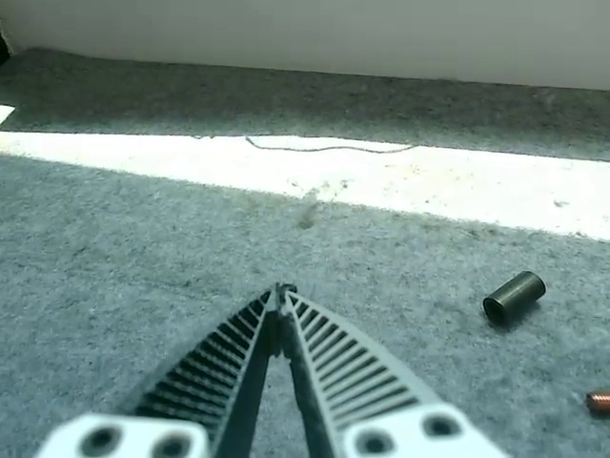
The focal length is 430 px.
- What's the range from the camera to pixel (338,116)? (in inches) Round it.
- 16in
- Depth-wise, which is further back, pixel (415,244) or pixel (95,384)?
- Pixel (415,244)
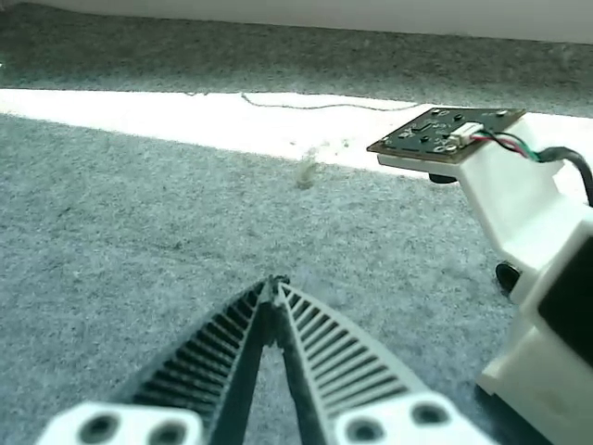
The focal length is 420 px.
- What's the range from the camera to pixel (245,191)? (in inches) Round it.
- 11in
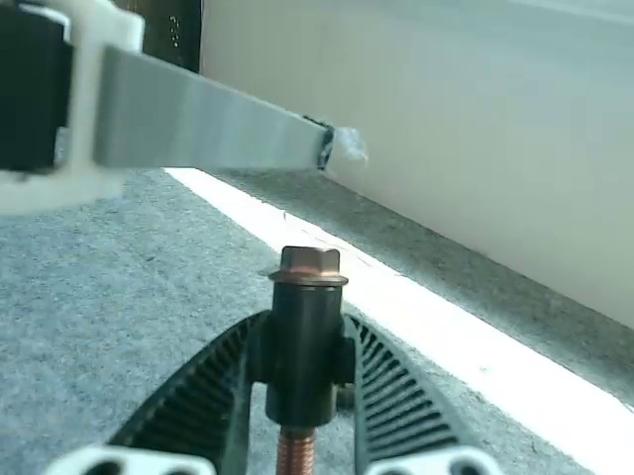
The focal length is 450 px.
- What's the range from the camera to pixel (96,123)? (in inches) Round it.
- 3in
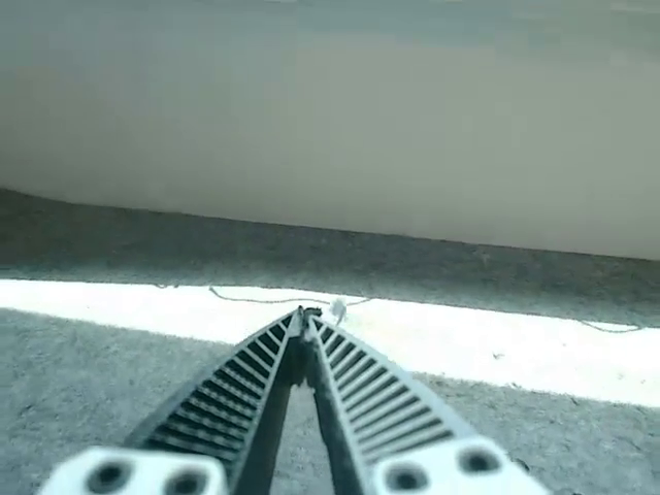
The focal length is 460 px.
- What's the range from the camera to pixel (126,153)? (in inches) Round it.
- 21in
